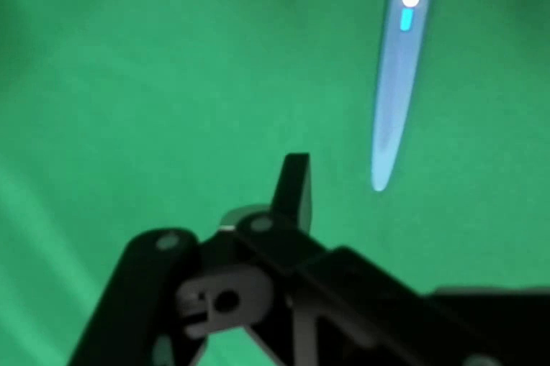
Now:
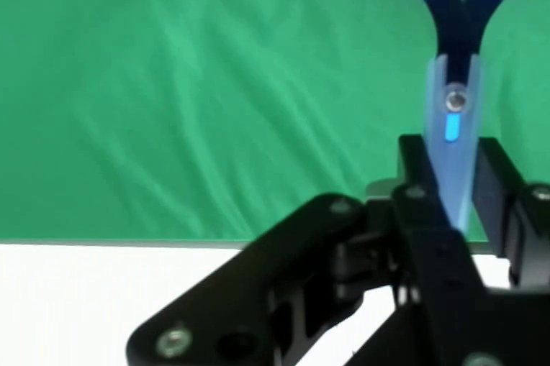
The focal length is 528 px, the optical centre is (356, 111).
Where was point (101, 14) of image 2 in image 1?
out of view
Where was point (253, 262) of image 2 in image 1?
on the gripper
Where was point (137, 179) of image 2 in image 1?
out of view
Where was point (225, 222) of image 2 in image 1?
out of view
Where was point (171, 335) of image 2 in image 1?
on the gripper
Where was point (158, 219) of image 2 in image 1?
out of view
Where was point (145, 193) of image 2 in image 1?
out of view
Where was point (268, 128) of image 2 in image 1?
hidden
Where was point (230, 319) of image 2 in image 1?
on the gripper
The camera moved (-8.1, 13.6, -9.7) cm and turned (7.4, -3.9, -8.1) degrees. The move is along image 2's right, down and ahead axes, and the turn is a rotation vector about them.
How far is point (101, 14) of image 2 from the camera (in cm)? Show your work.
Same point in image 1: out of view, so can't triangulate
Estimated depth ≈ 39.2 cm
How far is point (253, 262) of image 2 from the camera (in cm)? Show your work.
Same point in image 1: it moves with the camera, so can't triangulate
Estimated depth ≈ 10.1 cm
